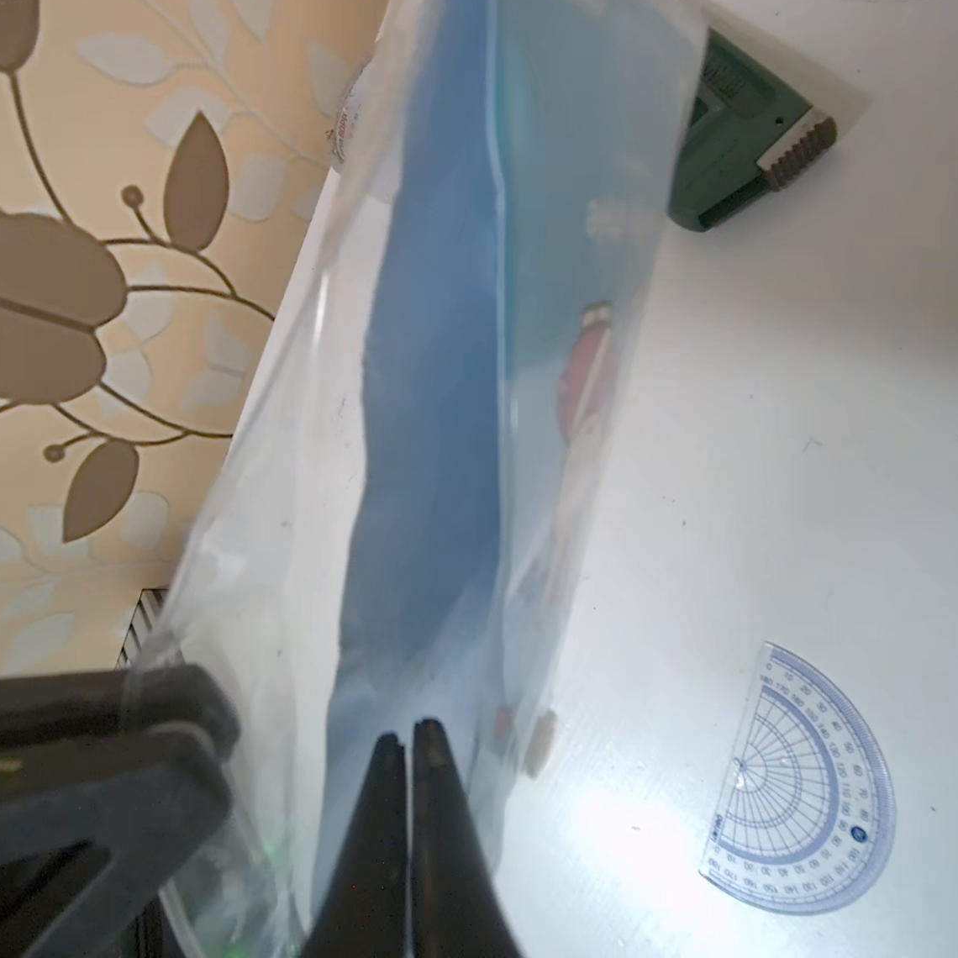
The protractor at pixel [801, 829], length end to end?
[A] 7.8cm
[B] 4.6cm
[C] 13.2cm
A
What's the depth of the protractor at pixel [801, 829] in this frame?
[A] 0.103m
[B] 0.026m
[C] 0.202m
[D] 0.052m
C
